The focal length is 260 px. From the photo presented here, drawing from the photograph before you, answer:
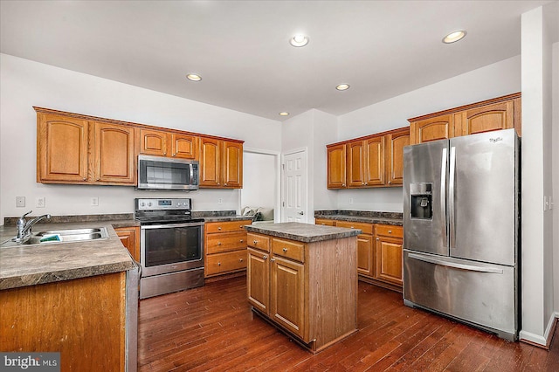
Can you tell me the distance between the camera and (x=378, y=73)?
3299 mm

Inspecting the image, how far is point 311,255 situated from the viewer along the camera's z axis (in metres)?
2.02

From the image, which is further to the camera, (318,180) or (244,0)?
(318,180)

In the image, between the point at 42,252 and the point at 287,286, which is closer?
the point at 42,252

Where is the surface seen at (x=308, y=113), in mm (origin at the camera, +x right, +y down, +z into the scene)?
(535, -1334, 4695)

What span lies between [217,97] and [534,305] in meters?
4.36

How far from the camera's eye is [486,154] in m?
2.35

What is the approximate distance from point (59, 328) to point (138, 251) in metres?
2.24

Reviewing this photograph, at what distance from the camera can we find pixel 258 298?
254 centimetres

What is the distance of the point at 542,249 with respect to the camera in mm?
2115

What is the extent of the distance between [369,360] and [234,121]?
400 centimetres

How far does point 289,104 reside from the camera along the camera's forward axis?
14.3 ft

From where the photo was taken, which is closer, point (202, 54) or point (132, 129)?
point (202, 54)

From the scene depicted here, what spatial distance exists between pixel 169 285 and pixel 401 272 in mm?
2967

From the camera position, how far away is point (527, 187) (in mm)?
2203

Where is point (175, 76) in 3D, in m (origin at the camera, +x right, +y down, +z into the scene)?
(-1.35, -1.43, 3.35)

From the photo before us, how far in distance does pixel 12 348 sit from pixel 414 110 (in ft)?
14.8

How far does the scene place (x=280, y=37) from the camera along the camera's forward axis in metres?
2.53

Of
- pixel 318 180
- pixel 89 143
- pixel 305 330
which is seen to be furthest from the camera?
pixel 318 180

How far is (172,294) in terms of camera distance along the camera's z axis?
3277mm

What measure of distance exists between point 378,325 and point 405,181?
1568 mm

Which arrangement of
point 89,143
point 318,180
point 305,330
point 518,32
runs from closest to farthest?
point 305,330 < point 518,32 < point 89,143 < point 318,180

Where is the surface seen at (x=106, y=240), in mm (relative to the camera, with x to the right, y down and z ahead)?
(-1169, 368, 1730)
